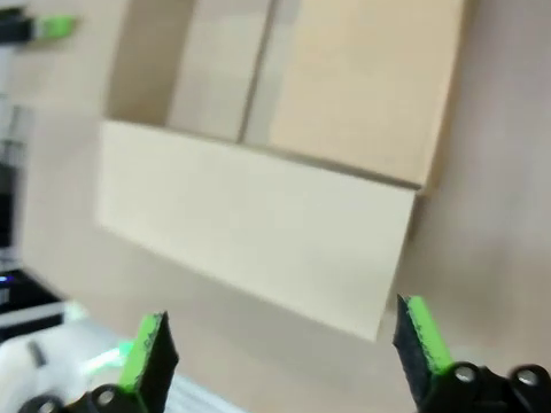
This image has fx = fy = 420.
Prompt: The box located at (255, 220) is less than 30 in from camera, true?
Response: Yes.

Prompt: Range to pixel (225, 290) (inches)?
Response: Around 19.3 in.

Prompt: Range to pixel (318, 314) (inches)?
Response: Around 13.0 in.

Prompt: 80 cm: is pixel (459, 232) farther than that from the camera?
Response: No.

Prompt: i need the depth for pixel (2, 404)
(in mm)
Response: Around 515 mm.

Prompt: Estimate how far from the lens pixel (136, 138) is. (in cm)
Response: Around 41.2 cm.

